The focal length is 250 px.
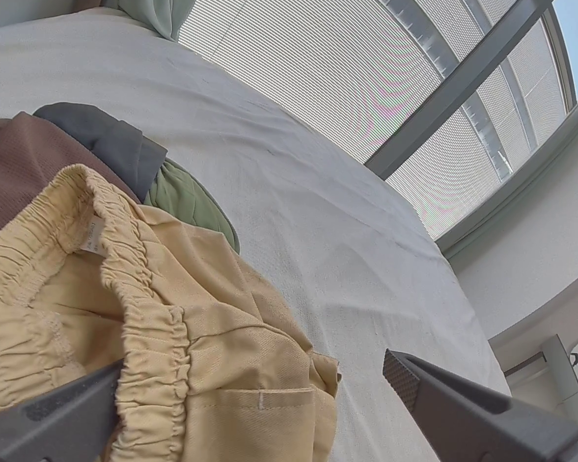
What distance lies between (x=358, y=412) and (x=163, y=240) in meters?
0.29

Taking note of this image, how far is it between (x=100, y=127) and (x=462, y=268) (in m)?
2.35

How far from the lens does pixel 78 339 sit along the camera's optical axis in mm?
86

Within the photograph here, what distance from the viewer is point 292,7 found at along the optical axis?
0.86 m

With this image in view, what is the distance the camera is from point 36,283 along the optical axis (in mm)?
95

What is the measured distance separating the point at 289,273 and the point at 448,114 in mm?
1453

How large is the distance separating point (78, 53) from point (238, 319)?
22.27 inches

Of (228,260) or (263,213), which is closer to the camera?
(228,260)

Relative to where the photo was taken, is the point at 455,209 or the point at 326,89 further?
the point at 455,209

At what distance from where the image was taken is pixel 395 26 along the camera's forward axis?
0.98 meters

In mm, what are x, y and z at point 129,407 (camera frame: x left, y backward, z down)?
(48, -59, 55)

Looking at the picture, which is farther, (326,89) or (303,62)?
(326,89)

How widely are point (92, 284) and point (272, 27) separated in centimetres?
119.1

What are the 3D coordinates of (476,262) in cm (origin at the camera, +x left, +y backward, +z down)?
(-150.5, -179.4, 24.7)

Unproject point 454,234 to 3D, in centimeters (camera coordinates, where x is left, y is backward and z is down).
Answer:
(-131.4, -184.0, 2.7)

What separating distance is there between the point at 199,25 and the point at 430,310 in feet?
4.24

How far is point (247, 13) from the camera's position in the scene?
32.93 inches

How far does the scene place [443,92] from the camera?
1231 millimetres

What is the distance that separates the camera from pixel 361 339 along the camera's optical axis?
1.145 ft

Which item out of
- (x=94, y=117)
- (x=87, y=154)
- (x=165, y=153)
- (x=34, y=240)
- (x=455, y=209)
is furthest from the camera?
(x=455, y=209)

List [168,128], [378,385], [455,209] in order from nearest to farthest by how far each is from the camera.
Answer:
[378,385] → [168,128] → [455,209]

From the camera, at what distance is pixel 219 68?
2.871 feet

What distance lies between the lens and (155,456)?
0.06 m
